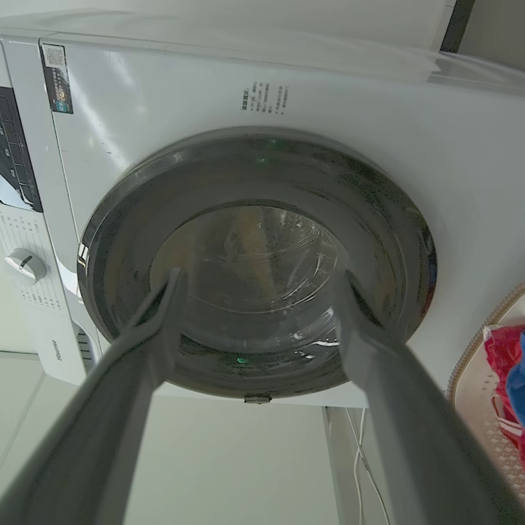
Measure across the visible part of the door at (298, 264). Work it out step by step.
Physical size ~ 45.6 cm
Endpoints: (79, 271), (435, 261)
Apparent size = sqrt((435 - 79)**2 + (271 - 261)**2) = 356 px
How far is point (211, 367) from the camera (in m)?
0.633
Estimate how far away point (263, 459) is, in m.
1.312
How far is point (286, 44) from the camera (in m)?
0.528
